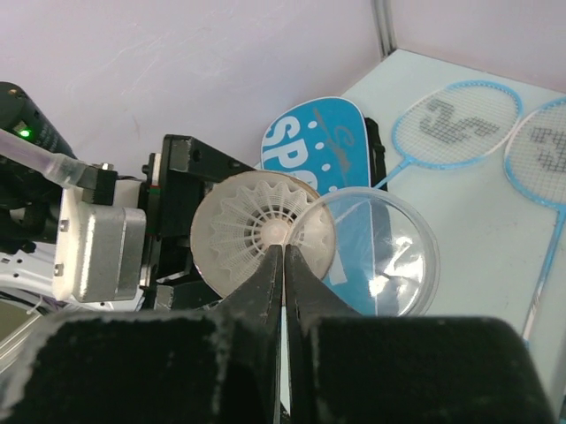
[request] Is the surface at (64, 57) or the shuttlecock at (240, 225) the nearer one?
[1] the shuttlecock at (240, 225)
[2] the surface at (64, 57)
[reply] 1
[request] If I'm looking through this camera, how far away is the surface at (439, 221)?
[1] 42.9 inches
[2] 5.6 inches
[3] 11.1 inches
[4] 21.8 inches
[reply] 4
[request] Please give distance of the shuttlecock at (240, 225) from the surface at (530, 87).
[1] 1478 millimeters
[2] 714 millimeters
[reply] 2
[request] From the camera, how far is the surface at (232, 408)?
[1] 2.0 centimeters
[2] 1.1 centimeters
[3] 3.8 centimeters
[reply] 3
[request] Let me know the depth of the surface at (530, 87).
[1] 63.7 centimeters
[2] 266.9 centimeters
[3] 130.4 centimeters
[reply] 1
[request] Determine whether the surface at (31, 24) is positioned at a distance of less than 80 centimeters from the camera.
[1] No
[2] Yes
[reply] 2
